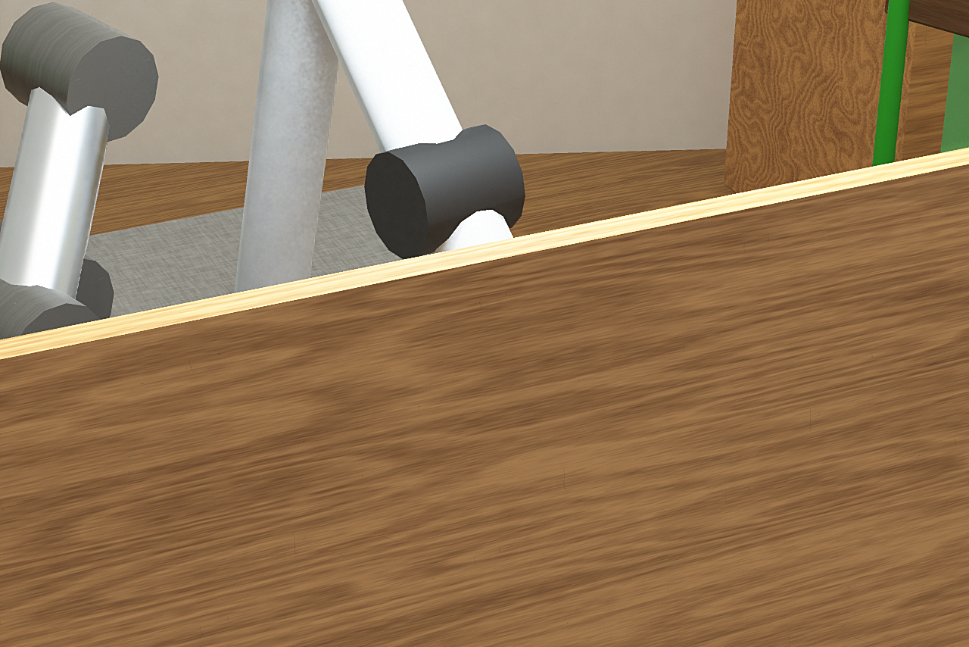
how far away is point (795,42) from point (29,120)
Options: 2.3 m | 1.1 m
2.3 m
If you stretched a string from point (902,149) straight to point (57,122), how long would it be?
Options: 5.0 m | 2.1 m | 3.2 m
2.1 m
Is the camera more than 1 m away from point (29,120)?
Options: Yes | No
Yes
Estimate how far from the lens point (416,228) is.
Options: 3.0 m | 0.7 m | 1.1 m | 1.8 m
1.8 m
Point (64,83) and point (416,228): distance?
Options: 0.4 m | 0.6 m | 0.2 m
0.4 m
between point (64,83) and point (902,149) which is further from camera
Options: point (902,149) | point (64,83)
point (902,149)
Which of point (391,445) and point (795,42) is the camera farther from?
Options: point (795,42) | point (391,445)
point (795,42)
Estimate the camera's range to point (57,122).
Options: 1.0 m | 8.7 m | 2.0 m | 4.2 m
2.0 m
